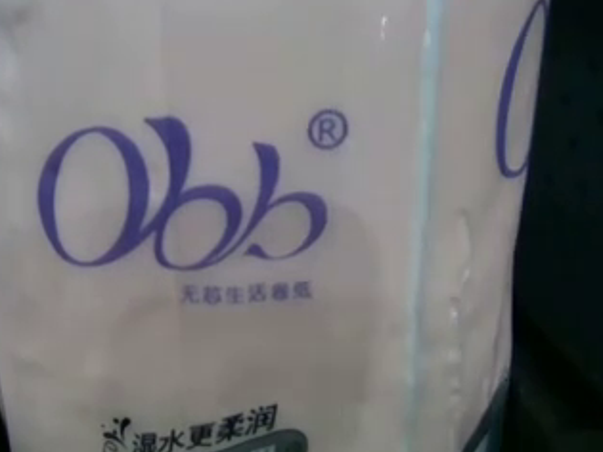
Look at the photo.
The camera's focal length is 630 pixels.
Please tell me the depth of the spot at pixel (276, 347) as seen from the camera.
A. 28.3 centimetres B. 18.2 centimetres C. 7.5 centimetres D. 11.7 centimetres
C
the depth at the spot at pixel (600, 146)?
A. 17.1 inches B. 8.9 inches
A
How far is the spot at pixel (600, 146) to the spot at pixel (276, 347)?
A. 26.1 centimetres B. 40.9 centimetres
B
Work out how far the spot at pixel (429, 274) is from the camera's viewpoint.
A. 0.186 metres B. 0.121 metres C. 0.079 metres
C
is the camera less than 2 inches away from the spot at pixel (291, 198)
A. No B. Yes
A
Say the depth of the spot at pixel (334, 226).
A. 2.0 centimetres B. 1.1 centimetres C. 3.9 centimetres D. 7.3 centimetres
D
